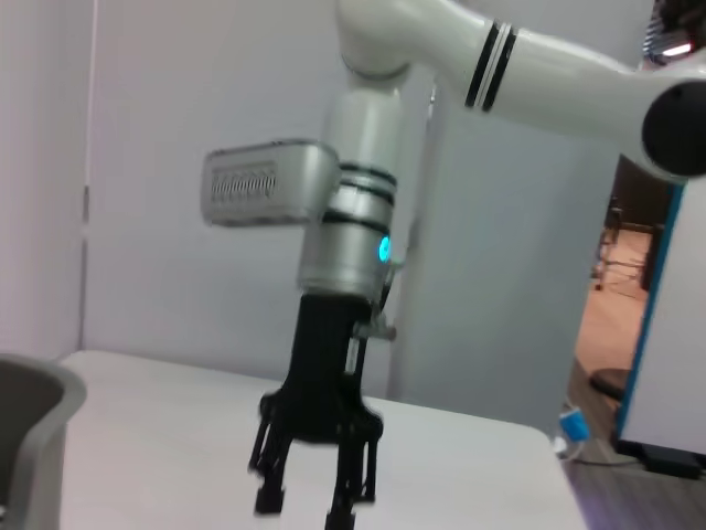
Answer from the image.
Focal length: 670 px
### Could you estimate how far the plain pale wall at pixel (167, 133) is from the camera in centimetres? Return JSON.
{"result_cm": 79.9}

### which of the blue-edged white panel at pixel (675, 332) and the open doorway at pixel (620, 310) does the camera see from farther away
Return JSON.
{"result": "open doorway"}

### Determine the distance from the blue-edged white panel at pixel (675, 332) to point (234, 255). [centimetres] Return JSON.
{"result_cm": 208.7}

### Estimate depth: point (573, 305). [centimetres] Return JSON.
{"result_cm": 86.2}

### Please report the distance between the lens and point (496, 315). [centimetres] Return JSON.
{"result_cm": 86.3}

